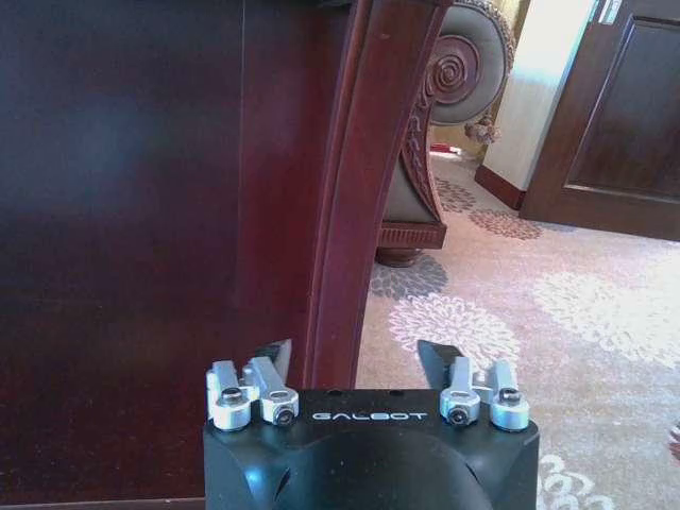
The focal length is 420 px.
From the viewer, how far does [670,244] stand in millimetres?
1801

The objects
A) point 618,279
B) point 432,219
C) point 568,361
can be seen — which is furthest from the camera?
point 618,279

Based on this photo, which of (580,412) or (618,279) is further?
(618,279)

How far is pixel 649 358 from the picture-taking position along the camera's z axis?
1.089m

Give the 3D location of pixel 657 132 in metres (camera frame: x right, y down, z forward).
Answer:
(1.269, -0.497, 1.623)

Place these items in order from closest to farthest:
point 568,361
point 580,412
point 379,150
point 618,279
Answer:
point 379,150, point 580,412, point 568,361, point 618,279

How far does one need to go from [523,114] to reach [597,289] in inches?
36.29

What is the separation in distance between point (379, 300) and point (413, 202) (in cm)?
29.1

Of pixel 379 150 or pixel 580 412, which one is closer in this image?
pixel 379 150

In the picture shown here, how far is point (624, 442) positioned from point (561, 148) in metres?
1.215

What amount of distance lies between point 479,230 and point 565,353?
2.226 ft

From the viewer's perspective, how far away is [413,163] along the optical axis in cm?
112.0

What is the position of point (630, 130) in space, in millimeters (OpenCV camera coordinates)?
(1163, -505, 1621)

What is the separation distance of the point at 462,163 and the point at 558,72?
80.5 centimetres

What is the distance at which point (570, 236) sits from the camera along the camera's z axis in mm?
1707

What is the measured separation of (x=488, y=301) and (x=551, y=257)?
0.472 meters

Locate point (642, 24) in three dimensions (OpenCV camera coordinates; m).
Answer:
(1.075, -0.817, 1.446)

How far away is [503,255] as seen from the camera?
4.854 ft

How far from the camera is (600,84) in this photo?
61.01 inches

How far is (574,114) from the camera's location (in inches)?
63.45

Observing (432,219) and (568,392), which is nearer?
(568,392)

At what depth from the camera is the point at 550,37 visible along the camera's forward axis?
5.644ft

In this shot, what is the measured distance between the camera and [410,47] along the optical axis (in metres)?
0.333
